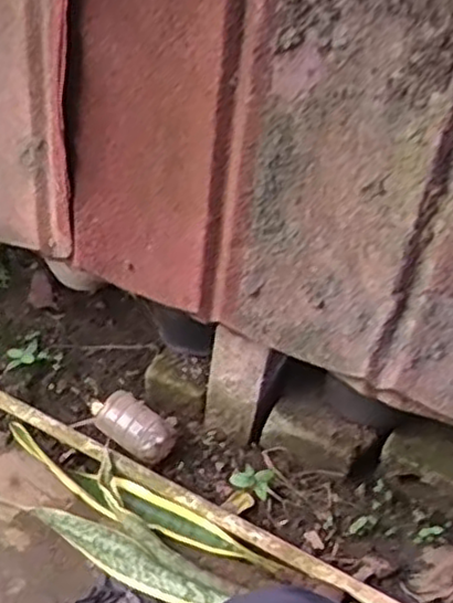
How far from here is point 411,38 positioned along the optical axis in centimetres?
63.7

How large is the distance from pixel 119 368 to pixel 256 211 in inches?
18.57

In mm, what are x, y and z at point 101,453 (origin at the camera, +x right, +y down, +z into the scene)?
(-169, 205, 963)

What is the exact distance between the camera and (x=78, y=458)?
100.4 centimetres

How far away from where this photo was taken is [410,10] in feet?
2.068

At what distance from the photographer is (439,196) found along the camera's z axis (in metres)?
0.669

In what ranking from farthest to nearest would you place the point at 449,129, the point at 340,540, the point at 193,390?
the point at 193,390
the point at 340,540
the point at 449,129

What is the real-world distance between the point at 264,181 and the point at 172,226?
132 mm

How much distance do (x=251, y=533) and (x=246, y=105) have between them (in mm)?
504

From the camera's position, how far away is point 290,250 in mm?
767

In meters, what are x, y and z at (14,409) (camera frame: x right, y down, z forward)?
(-0.300, 0.151, 1.006)

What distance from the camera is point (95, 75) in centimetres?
79.3

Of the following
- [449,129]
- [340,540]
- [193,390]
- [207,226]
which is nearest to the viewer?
[449,129]

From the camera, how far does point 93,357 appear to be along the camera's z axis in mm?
1159

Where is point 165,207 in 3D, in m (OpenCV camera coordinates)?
(-0.069, -0.099, 0.825)

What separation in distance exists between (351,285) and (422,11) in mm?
240

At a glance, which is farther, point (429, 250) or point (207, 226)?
point (207, 226)

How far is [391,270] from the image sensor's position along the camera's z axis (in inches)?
28.46

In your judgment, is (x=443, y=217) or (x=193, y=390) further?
(x=193, y=390)

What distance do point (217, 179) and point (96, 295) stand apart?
55.7 centimetres

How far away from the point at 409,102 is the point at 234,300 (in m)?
0.265

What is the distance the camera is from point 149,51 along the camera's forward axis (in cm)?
74.6

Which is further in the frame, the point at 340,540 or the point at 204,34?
the point at 340,540
